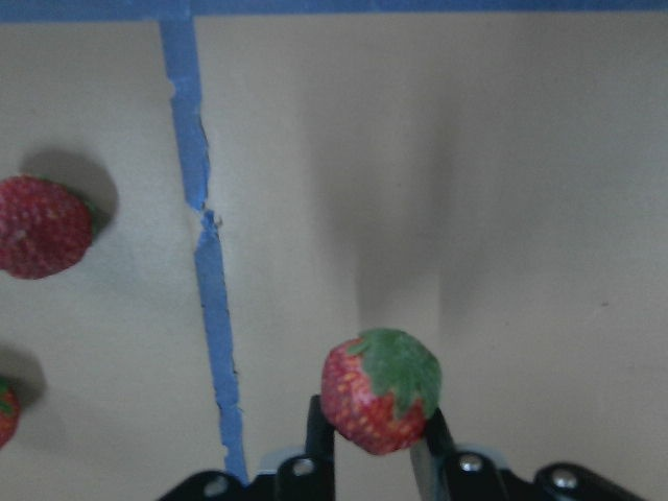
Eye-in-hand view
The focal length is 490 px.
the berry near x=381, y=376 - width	3.4 cm.
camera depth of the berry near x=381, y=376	12.9 cm.
